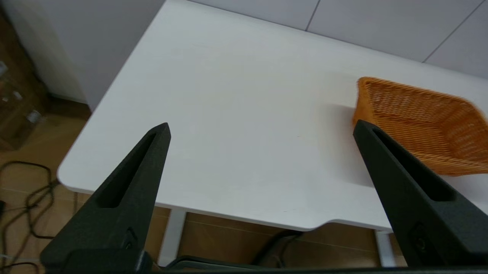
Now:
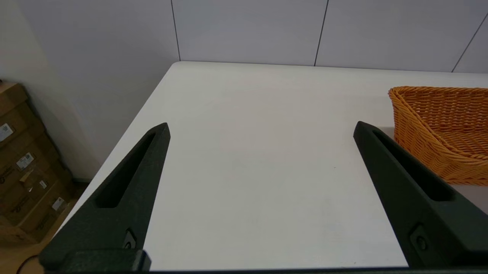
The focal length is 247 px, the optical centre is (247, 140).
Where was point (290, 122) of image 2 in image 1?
[271, 88]
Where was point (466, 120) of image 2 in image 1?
[411, 114]
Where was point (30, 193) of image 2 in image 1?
[6, 103]
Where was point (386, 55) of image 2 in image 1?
[373, 34]
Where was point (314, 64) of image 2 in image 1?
[306, 28]
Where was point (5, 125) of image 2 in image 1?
out of view
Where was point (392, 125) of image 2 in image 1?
[353, 107]
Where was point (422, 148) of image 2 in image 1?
hidden
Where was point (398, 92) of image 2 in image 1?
[365, 82]
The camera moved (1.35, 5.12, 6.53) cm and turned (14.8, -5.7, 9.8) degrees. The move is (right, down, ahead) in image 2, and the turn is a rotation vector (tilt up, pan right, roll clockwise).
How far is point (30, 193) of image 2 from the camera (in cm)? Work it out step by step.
In image 1: (6, 103)
Lens distortion: small
Corrected for the turn = (6, 103) rotated by (-14.8, 5.7, -9.8) degrees = (49, 204)
Parallax in x = 49 - 30 = 19 px
Pixels from centre = 49 - 247 = -198 px
Depth = (focal length * move right - pixels from centre * move ahead) / parallax = (247 * 1.35 - (-198) * 6.53) / 19 = (333.45 - (-1292.94)) / 19 = 1626.39 / 19 = 85.6 cm
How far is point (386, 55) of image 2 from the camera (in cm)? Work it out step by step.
In image 1: (373, 34)
Lens distortion: small
Corrected for the turn = (373, 34) rotated by (-14.8, 5.7, -9.8) degrees = (379, 79)
Parallax in y = 79 - 55 = 24 px
Pixels from centre = 79 - 140 = -61 px
Depth = (focal length * move down - pixels from centre * move ahead) / parallax = (247 * 5.12 - (-61) * 6.53) / 24 = (1264.64 - (-398.33)) / 24 = 1662.97 / 24 = 69.3 cm
